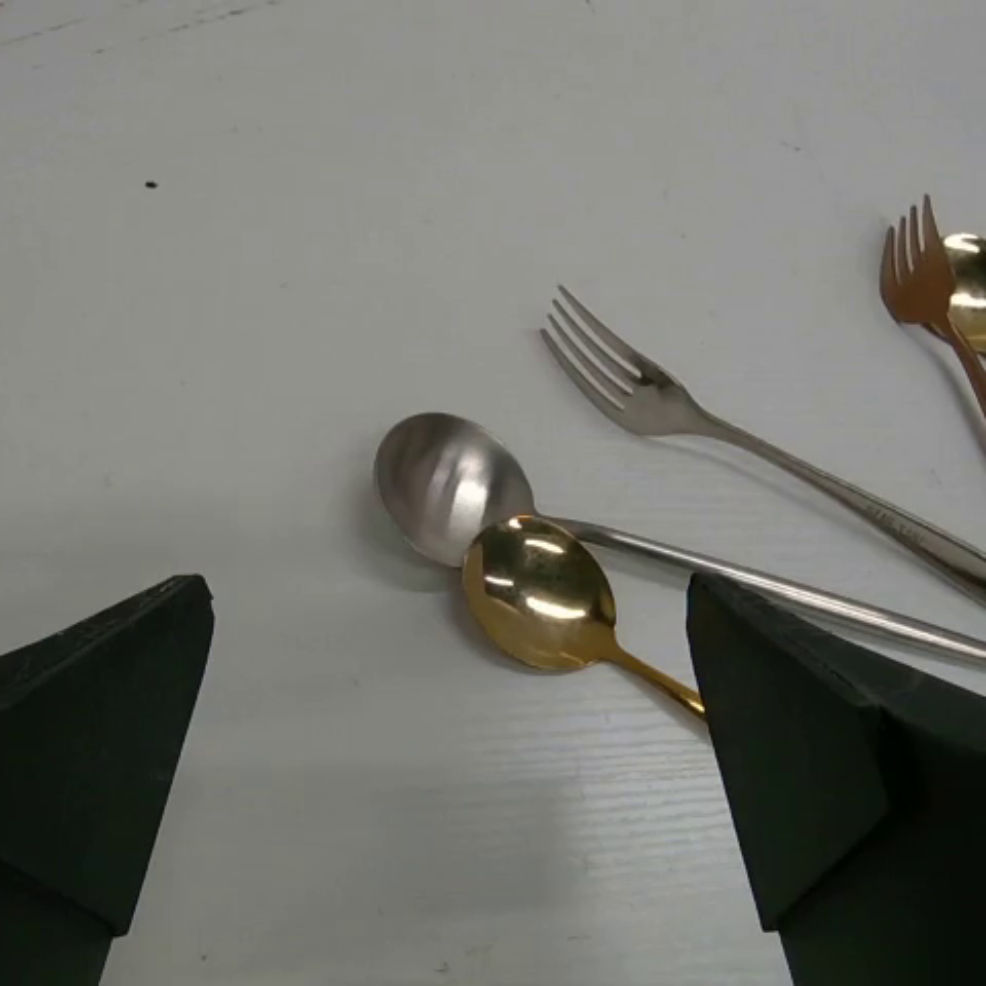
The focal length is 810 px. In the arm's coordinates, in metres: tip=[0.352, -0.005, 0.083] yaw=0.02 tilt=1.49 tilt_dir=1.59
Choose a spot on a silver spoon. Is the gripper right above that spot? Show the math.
Silver spoon: pixel (448, 477)
Where the gripper would land: (435, 724)
Gap right in the image ≈ 0.002 m
Gap up in the image ≈ 0.062 m
Image right, in the arm's axes = (cos(yaw), sin(yaw)) = (cos(0.02), sin(0.02)) = (1.000, 0.020)
Image up, in the arm's axes = (-sin(yaw), cos(yaw)) = (-0.020, 1.000)
Move = gap right × image right + gap up × image up = 0.002 × (1.000, 0.020) + 0.062 × (-0.020, 1.000) = (0.001, 0.062) m
Goal = tip + move = (0.352, -0.005) + (0.001, 0.062) = (0.353, 0.057) m
Distance to move = √(0.001² + 0.062²) = 0.062 m
Lined up (within 0.02 m)? 0.062 ≥ 0.02, so no
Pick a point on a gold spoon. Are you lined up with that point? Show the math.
Gold spoon: pixel (539, 594)
Where the gripper would land: (435, 724)
Gap right in the image ≈ 0.027 m
Gap up in the image ≈ 0.027 m
Image right, in the arm's axes = (cos(yaw), sin(yaw)) = (cos(0.02), sin(0.02)) = (1.000, 0.020)
Image up, in the arm's axes = (-sin(yaw), cos(yaw)) = (-0.020, 1.000)
Move = gap right × image right + gap up × image up = 0.027 × (1.000, 0.020) + 0.027 × (-0.020, 1.000) = (0.026, 0.028) m
Goal = tip + move = (0.352, -0.005) + (0.026, 0.028) = (0.378, 0.023) m
Distance to move = √(0.026² + 0.028²) = 0.038 m
Lined up (within 0.02 m)? 0.038 ≥ 0.02, so no
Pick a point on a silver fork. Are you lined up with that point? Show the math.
Silver fork: pixel (629, 389)
Where the gripper would land: (435, 724)
Gap right in the image ≈ 0.063 m
Gap up in the image ≈ 0.114 m
Image right, in the arm's axes = (cos(yaw), sin(yaw)) = (cos(0.02), sin(0.02)) = (1.000, 0.020)
Image up, in the arm's axes = (-sin(yaw), cos(yaw)) = (-0.020, 1.000)
Move = gap right × image right + gap up × image up = 0.063 × (1.000, 0.020) + 0.114 × (-0.020, 1.000) = (0.061, 0.115) m
Goal = tip + move = (0.352, -0.005) + (0.061, 0.115) = (0.413, 0.110) m
Distance to move = √(0.061² + 0.115²) = 0.130 m
Lined up (within 0.02 m)? 0.130 ≥ 0.02, so no
